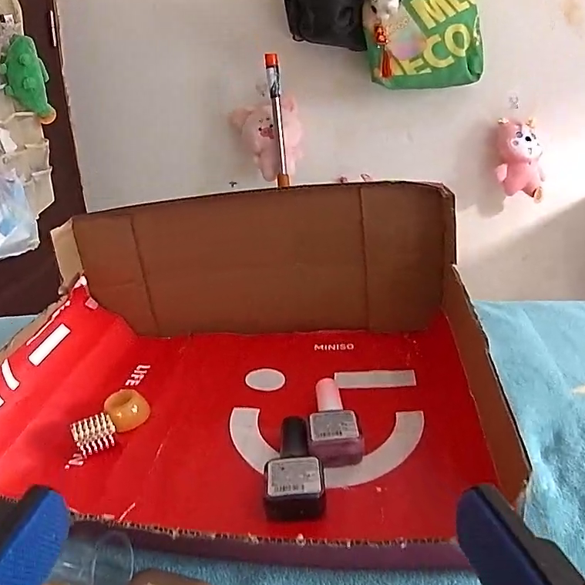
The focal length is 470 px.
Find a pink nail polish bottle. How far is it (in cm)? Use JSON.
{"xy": [337, 442], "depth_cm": 28.0}
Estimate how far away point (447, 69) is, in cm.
101.9
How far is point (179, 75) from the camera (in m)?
1.26
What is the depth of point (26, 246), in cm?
107.7
